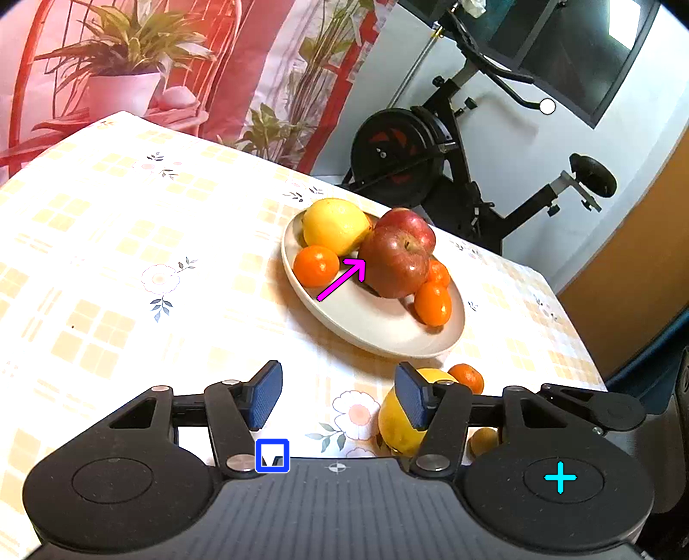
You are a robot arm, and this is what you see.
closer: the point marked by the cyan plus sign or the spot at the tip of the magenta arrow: The point marked by the cyan plus sign
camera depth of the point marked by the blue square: 7 inches
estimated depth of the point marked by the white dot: 40 inches
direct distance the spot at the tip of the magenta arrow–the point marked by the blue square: 7 inches
